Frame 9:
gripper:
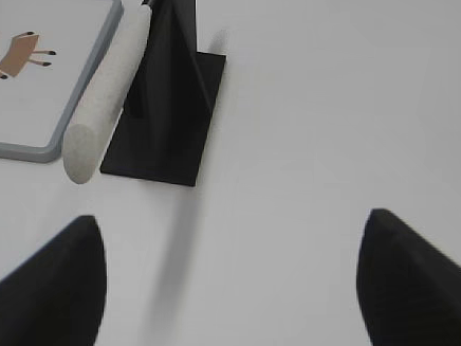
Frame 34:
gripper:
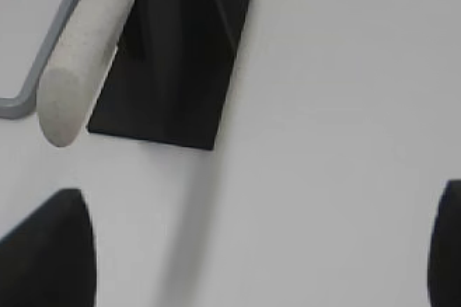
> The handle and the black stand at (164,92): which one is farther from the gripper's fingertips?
black stand
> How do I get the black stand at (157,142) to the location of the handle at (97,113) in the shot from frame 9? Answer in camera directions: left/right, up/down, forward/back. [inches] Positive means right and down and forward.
(-0.3, -0.5, -5.5)
